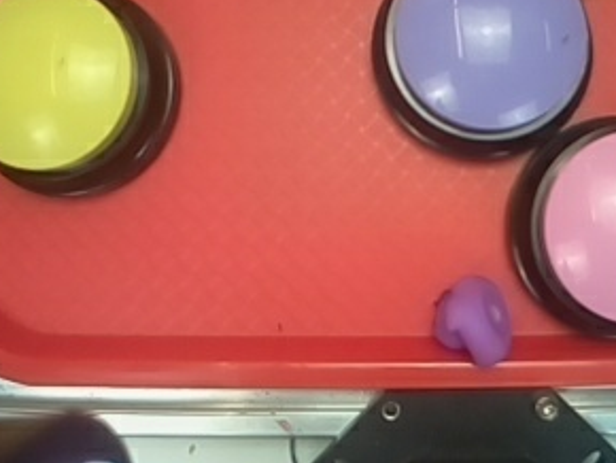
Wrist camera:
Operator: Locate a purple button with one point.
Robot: (485, 39)
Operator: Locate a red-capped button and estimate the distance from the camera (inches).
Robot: This image doesn't seem to have a red-capped button in it.
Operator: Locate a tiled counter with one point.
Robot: There isn't a tiled counter in this view.
